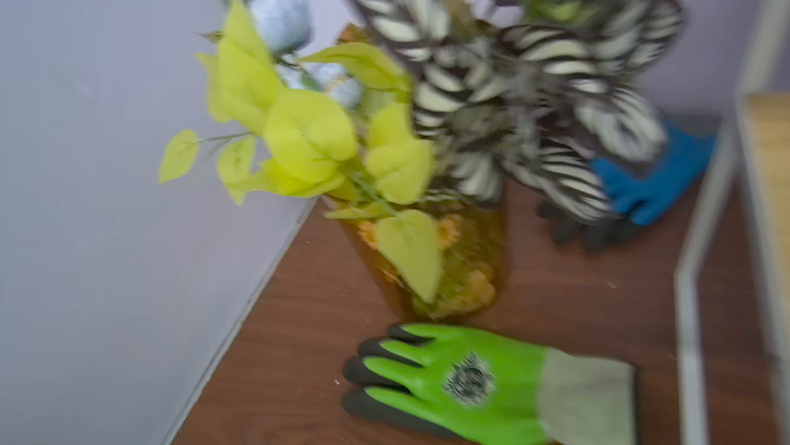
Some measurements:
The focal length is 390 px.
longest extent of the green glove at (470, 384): 22.9 cm
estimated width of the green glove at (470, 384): 8.5 cm
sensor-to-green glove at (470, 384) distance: 32.2 cm
